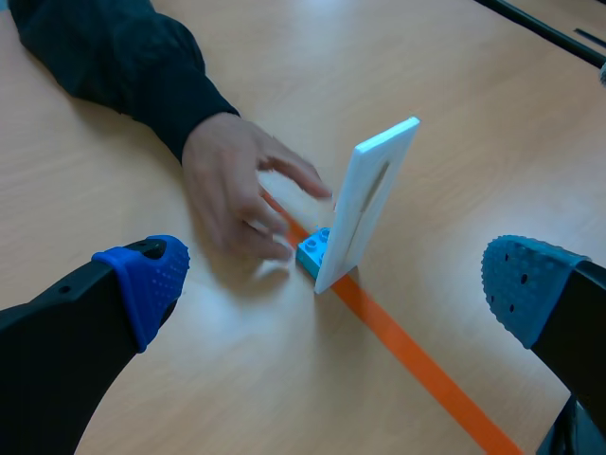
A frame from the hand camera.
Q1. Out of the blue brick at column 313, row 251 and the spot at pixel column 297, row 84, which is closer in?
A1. the blue brick at column 313, row 251

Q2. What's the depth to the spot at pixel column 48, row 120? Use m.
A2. 0.341 meters

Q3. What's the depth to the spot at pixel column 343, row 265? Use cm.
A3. 27.7 centimeters

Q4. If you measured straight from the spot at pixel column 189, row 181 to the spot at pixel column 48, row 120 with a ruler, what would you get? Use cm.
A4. 16.8 centimeters

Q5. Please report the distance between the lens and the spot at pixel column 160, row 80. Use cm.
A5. 30.6 centimeters

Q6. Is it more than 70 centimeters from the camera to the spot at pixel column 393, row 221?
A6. no

